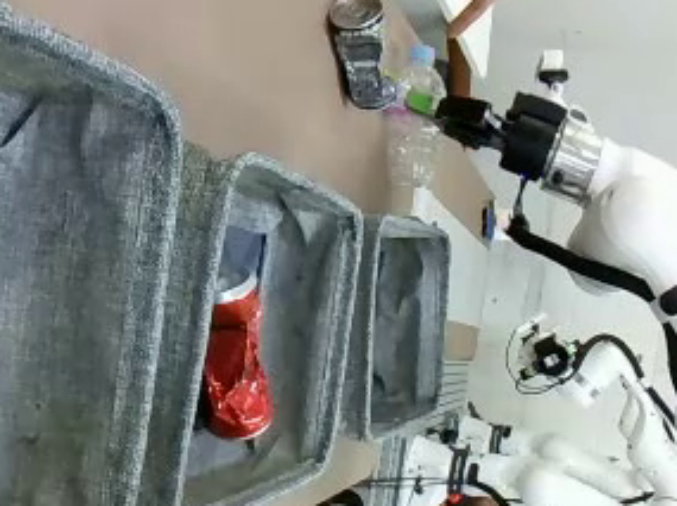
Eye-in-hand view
1. Work out how far the spot at pixel column 462, row 504 is from the camera's viewpoint. Measure in mm. Reply in plain English.
The spot at pixel column 462, row 504 lies at roughly 2327 mm from the camera.
2. Say how far the spot at pixel column 459, row 450 is from the spot at pixel column 300, row 79. Measure in mm. Reply in plain English.
The segment joining the spot at pixel column 459, row 450 and the spot at pixel column 300, row 79 has a length of 1730 mm.
3. Determine the distance from the spot at pixel column 462, row 504 to the spot at pixel column 93, row 350. Measure in mm. Reply in plain English.
The estimated distance from the spot at pixel column 93, row 350 to the spot at pixel column 462, row 504 is 2097 mm.
4. Where along the depth axis is the spot at pixel column 576, row 153, counting from the camera (mm)? Reply in plain English.
In camera coordinates, the spot at pixel column 576, row 153 has a depth of 938 mm.
5. Depth of the spot at pixel column 300, row 79 from the viewer (mm)? Reply in plain English.
Measured from the camera, the spot at pixel column 300, row 79 is 754 mm away.
